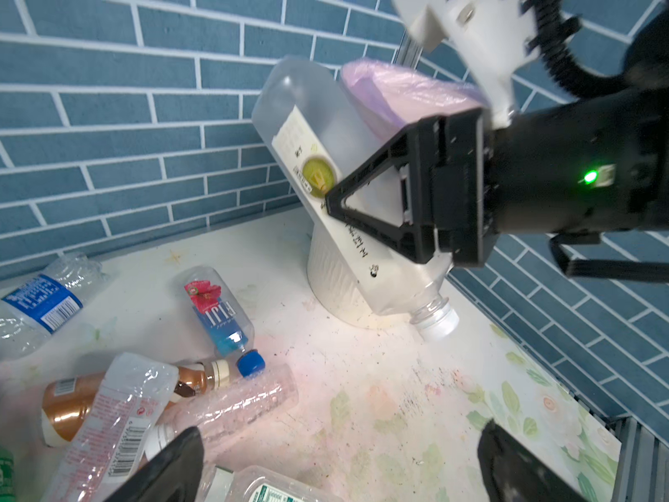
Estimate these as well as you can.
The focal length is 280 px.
<question>Leaving out the nearer of the white bottle at pixel (309, 124) and the blue cap at pixel (251, 363) to the camera, is the blue cap at pixel (251, 363) the one left?</question>
<answer>Yes.</answer>
<question>As the wrist camera sees it, which direction, left or right, brings the gripper toward contact with the brown bottle at pixel (70, 394)?</question>
<answer>Left.</answer>
<question>If tape were laid horizontally from the left edge of the picture, which would it reach only using more tape, the brown bottle at pixel (70, 394) or the blue cap at pixel (251, 363)?</question>
<answer>The blue cap.</answer>
<question>Which direction, left or right, do you sweep the blue cap at pixel (251, 363) to get it farther from the gripper, as the camera sees it?</question>
<answer>Left.</answer>
<question>Would a stick that only spans the distance from the camera to the white bottle at pixel (309, 124) be long enough to touch the blue cap at pixel (251, 363) from the camera?</question>
<answer>No.</answer>
<question>If the items were listed from top to bottom as they appear in the image, would the white bottle at pixel (309, 124) come after the brown bottle at pixel (70, 394)?</question>
<answer>No.</answer>
